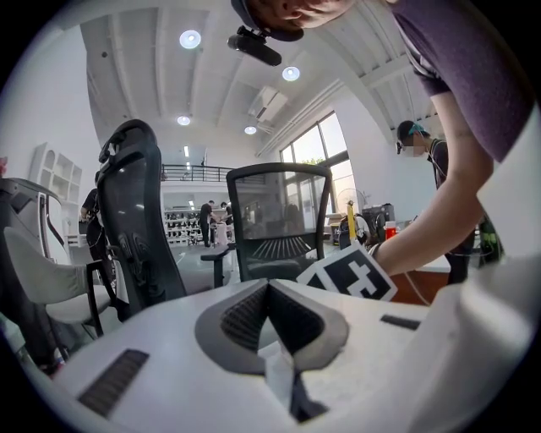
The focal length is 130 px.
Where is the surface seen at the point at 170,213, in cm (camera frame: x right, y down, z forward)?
(-377.5, -14.0, 410.8)

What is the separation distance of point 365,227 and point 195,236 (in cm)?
519.2

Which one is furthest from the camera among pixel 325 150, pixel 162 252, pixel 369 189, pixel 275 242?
pixel 325 150

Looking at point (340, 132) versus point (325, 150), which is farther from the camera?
point (325, 150)

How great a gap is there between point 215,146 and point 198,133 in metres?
0.95

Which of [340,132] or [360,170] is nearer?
[360,170]

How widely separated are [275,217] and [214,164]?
557.6 cm

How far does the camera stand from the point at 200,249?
3758 mm

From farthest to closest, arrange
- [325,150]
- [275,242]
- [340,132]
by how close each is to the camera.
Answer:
[325,150] → [340,132] → [275,242]

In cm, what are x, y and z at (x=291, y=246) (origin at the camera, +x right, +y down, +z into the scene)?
(10.4, 14.6, 62.2)

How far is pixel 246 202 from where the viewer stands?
537mm

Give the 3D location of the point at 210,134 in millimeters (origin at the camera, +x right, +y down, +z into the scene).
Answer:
(-2544, -3534, 4630)

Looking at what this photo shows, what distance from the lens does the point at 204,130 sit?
4.44 metres

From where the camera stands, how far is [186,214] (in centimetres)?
437.8

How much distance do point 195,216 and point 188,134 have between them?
132.25 inches

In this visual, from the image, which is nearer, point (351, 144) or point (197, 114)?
point (351, 144)

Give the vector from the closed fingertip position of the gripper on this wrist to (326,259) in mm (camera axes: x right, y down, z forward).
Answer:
(45, -14, 1)

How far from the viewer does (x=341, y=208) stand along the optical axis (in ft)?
12.07

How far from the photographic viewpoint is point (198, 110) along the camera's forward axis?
3.67m

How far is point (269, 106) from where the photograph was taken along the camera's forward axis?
372.4cm

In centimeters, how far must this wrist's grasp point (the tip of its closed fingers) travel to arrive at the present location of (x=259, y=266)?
55.0

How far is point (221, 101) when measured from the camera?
3.57m

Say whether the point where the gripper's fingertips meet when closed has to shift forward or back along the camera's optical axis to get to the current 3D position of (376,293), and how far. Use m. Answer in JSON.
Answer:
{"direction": "back", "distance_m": 0.028}

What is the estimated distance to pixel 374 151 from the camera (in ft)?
7.98

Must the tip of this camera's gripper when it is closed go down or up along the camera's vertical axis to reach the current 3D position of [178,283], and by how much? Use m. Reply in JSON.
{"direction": "down", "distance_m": 0.177}

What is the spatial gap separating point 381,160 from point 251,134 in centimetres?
560.9

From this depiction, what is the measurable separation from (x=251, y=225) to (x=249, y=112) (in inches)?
213.35
